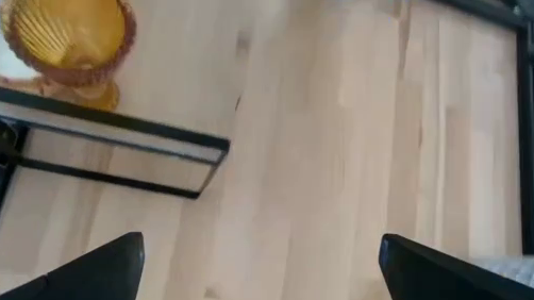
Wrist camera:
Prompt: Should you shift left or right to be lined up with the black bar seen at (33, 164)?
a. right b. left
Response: b. left

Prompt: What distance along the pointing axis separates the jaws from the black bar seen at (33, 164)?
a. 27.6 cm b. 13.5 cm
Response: a. 27.6 cm

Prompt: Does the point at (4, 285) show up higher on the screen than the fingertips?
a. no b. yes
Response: a. no

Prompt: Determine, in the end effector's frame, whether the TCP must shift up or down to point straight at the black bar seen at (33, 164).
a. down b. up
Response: a. down

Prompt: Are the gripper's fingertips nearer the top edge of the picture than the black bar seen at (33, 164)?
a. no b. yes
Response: a. no

